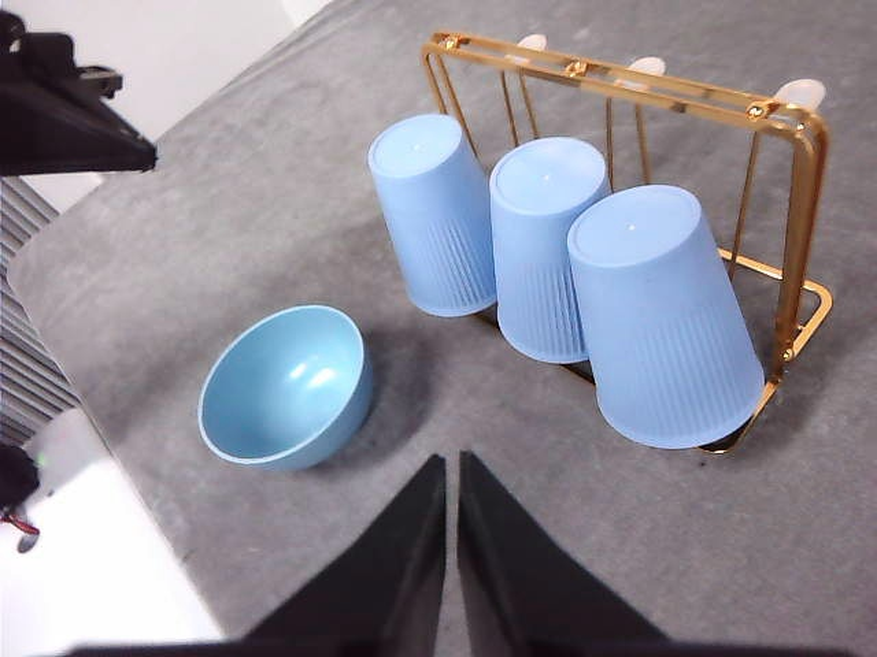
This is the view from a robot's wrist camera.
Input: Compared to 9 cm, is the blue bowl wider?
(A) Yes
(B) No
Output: (A) Yes
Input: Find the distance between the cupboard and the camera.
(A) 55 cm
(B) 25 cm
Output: (B) 25 cm
